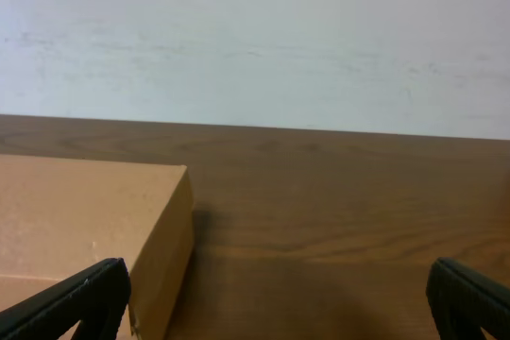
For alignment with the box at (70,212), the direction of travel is left.
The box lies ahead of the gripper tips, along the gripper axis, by 4.1 in.
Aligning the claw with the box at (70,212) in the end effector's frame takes 5.5 in left and 1.7 in down.
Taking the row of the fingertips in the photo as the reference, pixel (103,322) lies below it.
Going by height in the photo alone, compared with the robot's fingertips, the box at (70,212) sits higher.
